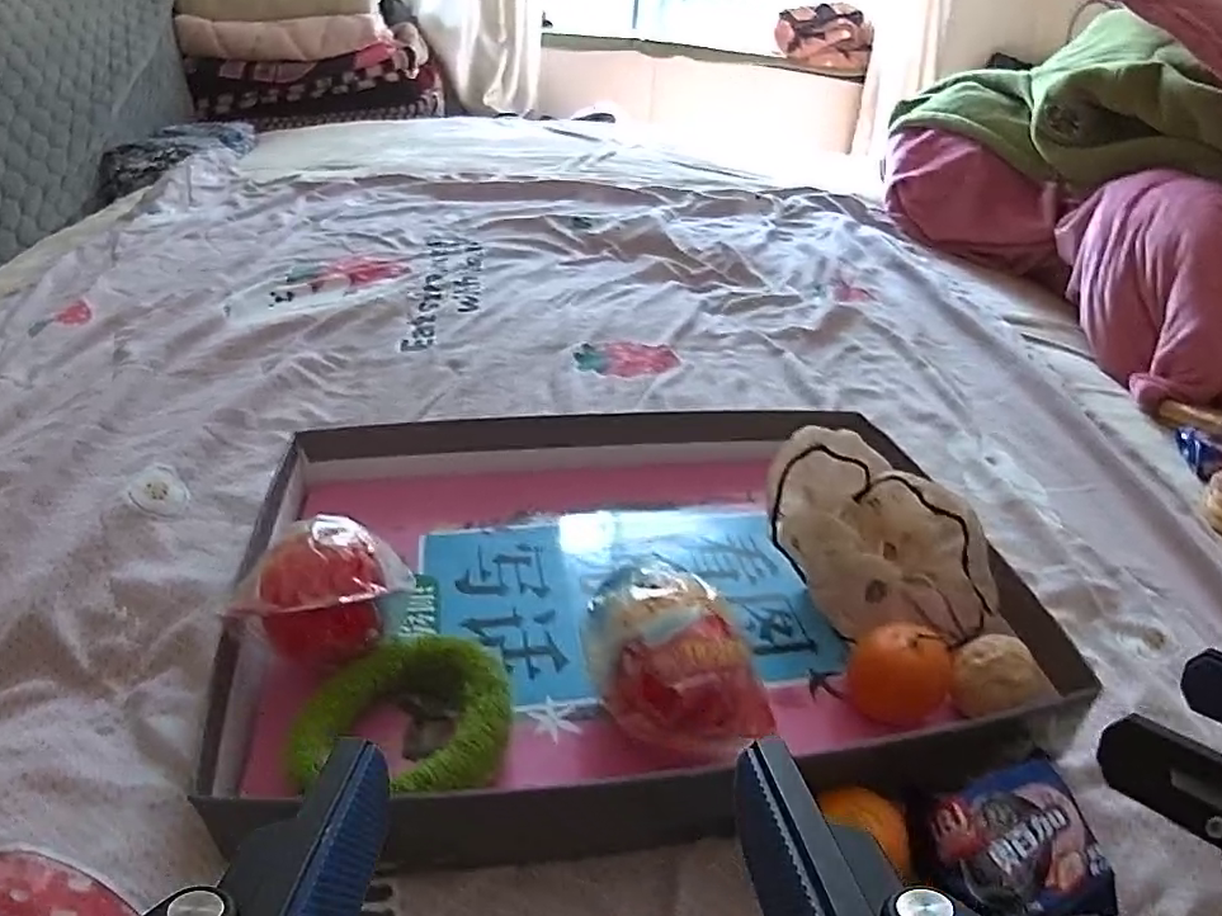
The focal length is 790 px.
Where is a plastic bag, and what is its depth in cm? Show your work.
Location: (669, 659)
Edge pixels: (600, 699), (738, 630)
Size in the image = sqrt((738 - 600)**2 + (699 - 630)**2) = 154 px
Real size ~ 4.7 cm
Distance from the camera = focal length * real size / size in the image = 790 * 4.7 / 154 = 24.1 cm
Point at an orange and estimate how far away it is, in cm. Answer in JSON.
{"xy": [901, 670], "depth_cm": 24.8}
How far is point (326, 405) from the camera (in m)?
0.455
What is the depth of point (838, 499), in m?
0.305
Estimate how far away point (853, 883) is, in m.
0.078
